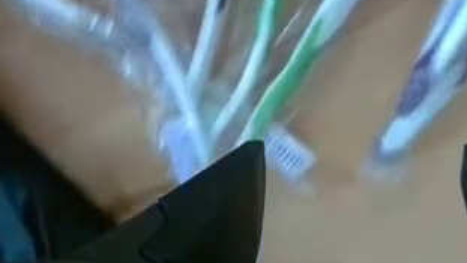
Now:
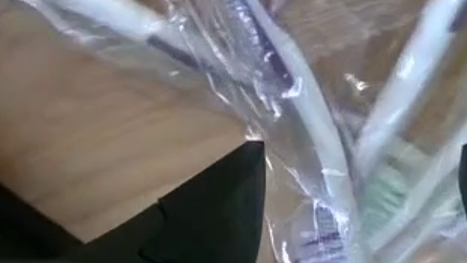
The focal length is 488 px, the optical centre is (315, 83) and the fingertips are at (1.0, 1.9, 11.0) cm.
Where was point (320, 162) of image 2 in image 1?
[170, 85]
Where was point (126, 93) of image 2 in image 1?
[70, 59]
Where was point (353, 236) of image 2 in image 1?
[199, 132]
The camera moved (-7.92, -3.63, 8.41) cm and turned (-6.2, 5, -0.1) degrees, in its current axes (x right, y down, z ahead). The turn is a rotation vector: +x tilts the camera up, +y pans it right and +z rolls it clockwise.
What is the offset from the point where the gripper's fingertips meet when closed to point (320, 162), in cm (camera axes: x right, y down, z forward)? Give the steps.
Same point in image 1: (170, 85)
Lens distortion: small
With the camera's turn undone = (170, 85) rotated by (6.2, -5, 0.1) degrees = (121, 31)
Parallax in x = 121 − 320 = -199 px
Pixels from centre = 121 − 315 = -194 px
Depth = (focal length × move right − pixels from centre × move ahead) ÷ parallax = (488 × (-7.92) − (-194) × 8.41) ÷ (-199) = (-3864.96 − (-1631.54)) ÷ (-199) = -2233.42 ÷ (-199) = 11.2 cm
Right of the camera = (x − centre x) × depth ÷ focal length = (320 − 315) × 11.2 ÷ 488 = 0.1 cm
Down from the camera = (y − centre y) × depth ÷ focal length = (162 − 83) × 11.2 ÷ 488 = 1.8 cm
From the fingertips = (right, down, depth) − fingertips = (0.1, 1.8, 11.2) − (1.0, 1.9, 11.0) = (-0.9, -0.1, 0.2) cm
If I closed now, would that point be between the fingertips? yes
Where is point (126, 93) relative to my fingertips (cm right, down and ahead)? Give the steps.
Same point in image 1: (70, 59)
Lens distortion: small
With the camera's turn undone = (70, 59) rotated by (6.2, -5, 0.1) degrees = (11, 2)
Parallax in x = 11 − 126 = -115 px
Pixels from centre = 11 − 315 = -304 px
Depth = (focal length × move right − pixels from centre × move ahead) ÷ parallax = (488 × (-7.92) − (-304) × 8.41) ÷ (-115) = (-3864.96 − (-2556.64)) ÷ (-115) = -1308.32 ÷ (-115) = 11.4 cm
Right of the camera = (x − centre x) × depth ÷ focal length = (126 − 315) × 11.4 ÷ 488 = -4.4 cm
Down from the camera = (y − centre y) × depth ÷ focal length = (93 − 83) × 11.4 ÷ 488 = 0.2 cm
From the fingertips = (right, down, depth) − fingertips = (-4.4, 0.2, 11.4) − (1.0, 1.9, 11.0) = (-5.4, -1.7, 0.4) cm
If I closed now, would that point be between the fingertips? no
